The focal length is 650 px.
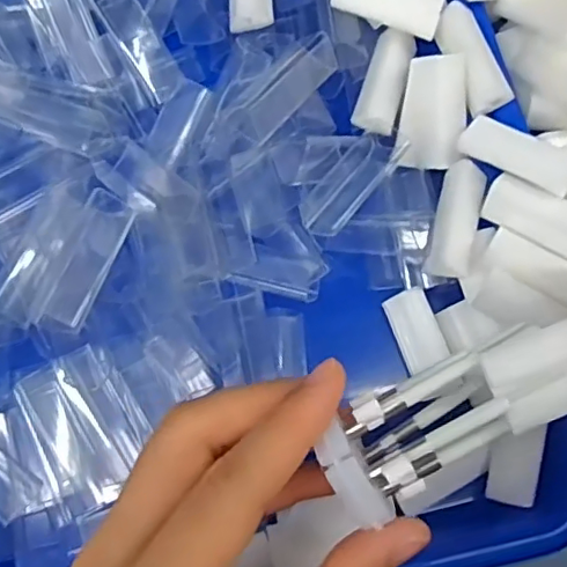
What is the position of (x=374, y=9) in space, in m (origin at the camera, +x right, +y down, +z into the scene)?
(0.038, -0.113, 0.265)

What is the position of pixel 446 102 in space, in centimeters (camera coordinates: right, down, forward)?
(6.6, -7.3, 25.8)

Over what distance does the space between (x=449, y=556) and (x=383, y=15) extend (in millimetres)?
218

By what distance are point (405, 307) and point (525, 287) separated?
50 millimetres

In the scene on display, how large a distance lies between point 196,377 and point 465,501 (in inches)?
4.63

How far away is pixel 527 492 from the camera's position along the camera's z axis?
246 mm

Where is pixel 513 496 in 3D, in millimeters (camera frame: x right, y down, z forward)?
(88, 81, 247)

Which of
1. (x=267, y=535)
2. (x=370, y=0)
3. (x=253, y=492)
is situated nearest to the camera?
(x=253, y=492)

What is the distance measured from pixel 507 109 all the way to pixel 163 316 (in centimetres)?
16.6

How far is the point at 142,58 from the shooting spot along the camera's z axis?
290 millimetres

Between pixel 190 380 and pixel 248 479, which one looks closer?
pixel 248 479

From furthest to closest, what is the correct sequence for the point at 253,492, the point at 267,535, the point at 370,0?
the point at 370,0
the point at 267,535
the point at 253,492

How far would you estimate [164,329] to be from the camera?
268 mm

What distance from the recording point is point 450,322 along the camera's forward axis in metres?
0.267

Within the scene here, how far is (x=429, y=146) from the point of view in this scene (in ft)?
0.880

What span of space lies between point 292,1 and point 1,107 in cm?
14.0

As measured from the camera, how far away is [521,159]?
251 millimetres

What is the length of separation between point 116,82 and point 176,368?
0.128 m

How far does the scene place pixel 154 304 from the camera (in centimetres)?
26.5

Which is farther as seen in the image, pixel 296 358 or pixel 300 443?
pixel 296 358

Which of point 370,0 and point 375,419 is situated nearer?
point 375,419

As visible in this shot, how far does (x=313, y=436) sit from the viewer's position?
0.572 ft

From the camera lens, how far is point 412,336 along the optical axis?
26.7cm
